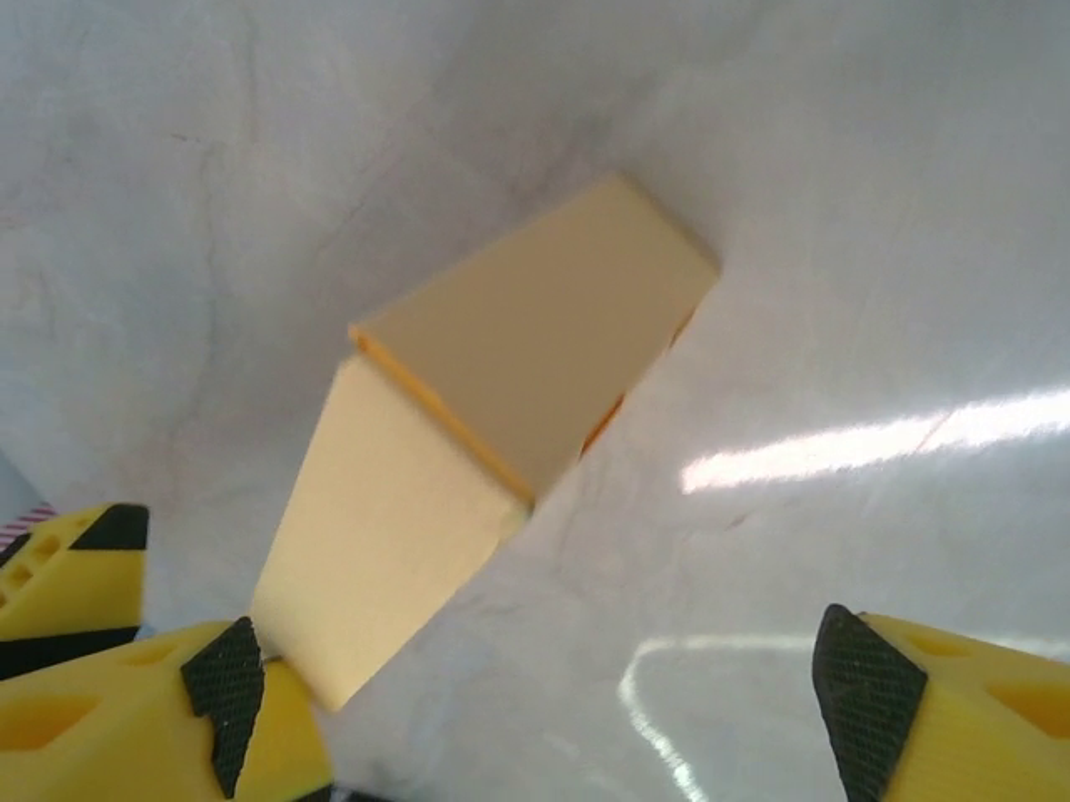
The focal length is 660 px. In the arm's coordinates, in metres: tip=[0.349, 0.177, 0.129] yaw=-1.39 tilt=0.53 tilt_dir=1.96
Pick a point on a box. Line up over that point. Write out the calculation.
Box: at (502, 401)
Going straight down, the gripper lands at: (748, 327)
Offset right in the image ~ -0.023 m
Offset up in the image ~ 0.020 m (measured parallel to the ground, though from here the point appears below the landing spot)
Image right, in the arm's axes = (cos(yaw), sin(yaw)) = (cos(-1.39), sin(-1.39)) = (0.180, -0.984)
Image up, in the arm's axes = (-sin(yaw), cos(yaw)) = (0.984, 0.180)
Move = offset right * image right + offset up * image up = -0.023 * (0.180, -0.984) + 0.020 * (0.984, 0.180) = (0.016, 0.026) m
Goal = tip + move = (0.349, 0.177) + (0.016, 0.026) = (0.365, 0.203) m
Length of the move = sqrt(0.016**2 + 0.026**2) = 0.031 m
Lined up before the move (within 0.02 m)? 0.031 >= 0.02, so no
